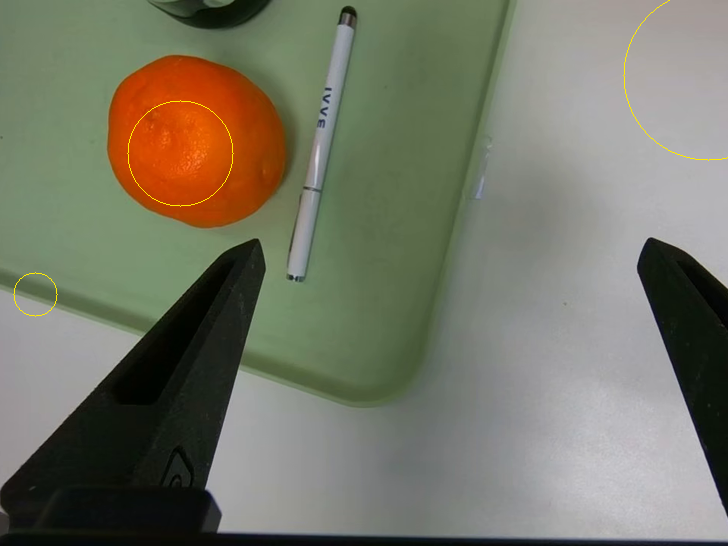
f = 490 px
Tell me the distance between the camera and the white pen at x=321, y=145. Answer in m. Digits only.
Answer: 0.248
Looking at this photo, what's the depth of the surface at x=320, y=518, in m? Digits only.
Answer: 0.260
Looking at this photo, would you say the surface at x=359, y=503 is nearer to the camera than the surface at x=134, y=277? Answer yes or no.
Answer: yes
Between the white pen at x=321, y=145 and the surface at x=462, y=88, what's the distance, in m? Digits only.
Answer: 0.075
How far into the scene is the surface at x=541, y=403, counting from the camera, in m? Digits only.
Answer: 0.225
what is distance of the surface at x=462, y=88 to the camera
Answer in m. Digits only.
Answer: 0.235
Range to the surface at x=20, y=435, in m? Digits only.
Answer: 0.322
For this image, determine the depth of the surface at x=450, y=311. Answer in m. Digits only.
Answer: 0.238
